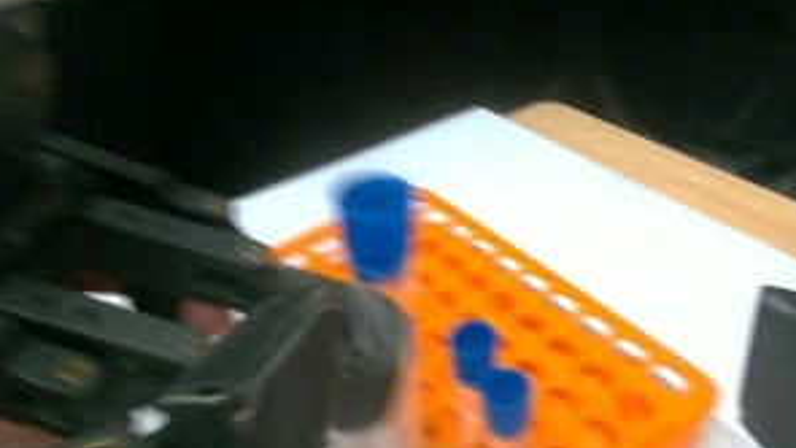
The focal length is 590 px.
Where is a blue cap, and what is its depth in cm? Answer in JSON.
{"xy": [505, 384], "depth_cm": 17.7}
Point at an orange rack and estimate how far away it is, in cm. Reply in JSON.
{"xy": [624, 398], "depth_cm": 25.8}
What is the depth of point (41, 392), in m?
0.116
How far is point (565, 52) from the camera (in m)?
1.560
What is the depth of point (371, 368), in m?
0.137
